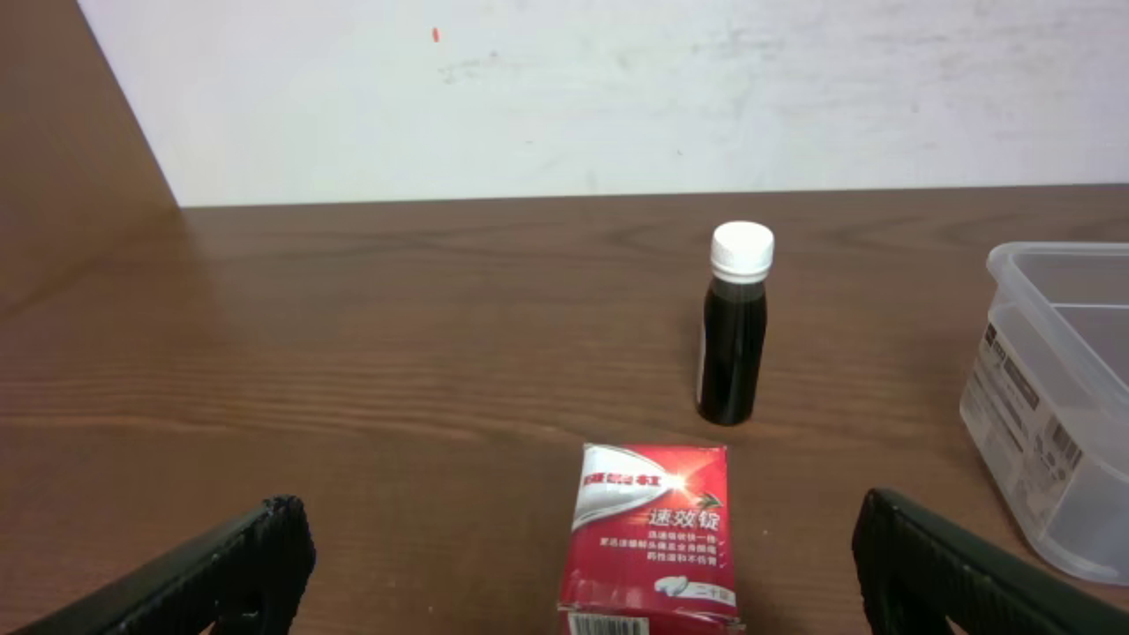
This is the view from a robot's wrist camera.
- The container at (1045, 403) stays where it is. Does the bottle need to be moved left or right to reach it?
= right
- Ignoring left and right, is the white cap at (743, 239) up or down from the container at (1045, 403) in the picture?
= up
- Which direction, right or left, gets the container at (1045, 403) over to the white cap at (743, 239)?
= left
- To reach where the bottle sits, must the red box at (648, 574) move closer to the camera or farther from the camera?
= farther
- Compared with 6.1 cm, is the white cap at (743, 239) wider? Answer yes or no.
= No.
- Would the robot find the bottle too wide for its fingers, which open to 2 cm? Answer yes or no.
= Yes.
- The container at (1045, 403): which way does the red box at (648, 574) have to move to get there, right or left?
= right
